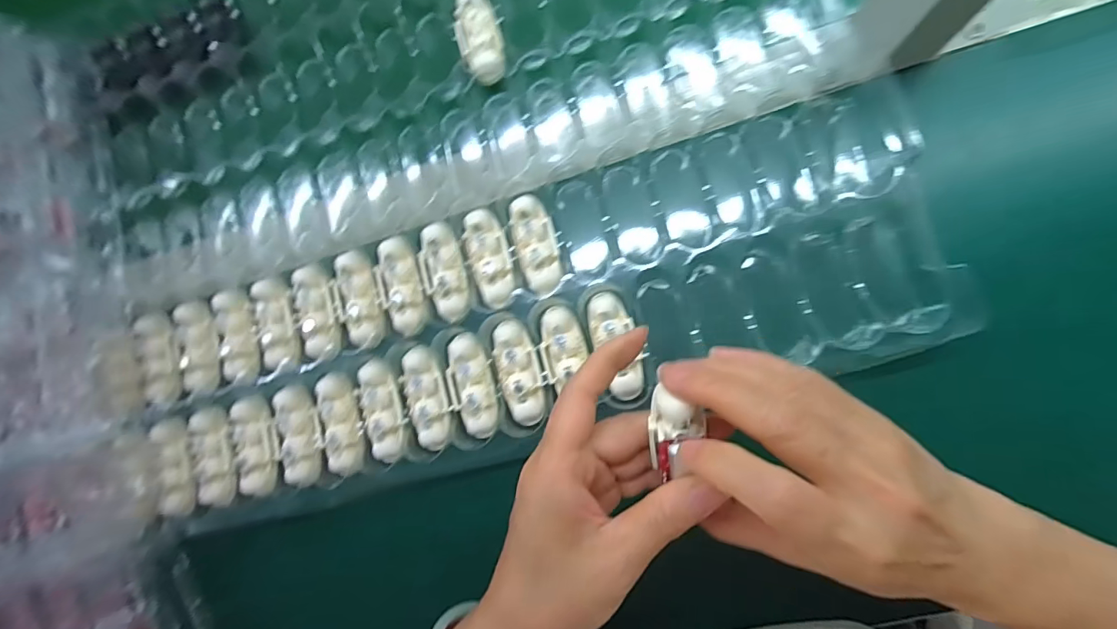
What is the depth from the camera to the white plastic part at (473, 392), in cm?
29.9
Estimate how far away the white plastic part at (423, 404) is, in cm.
30.3
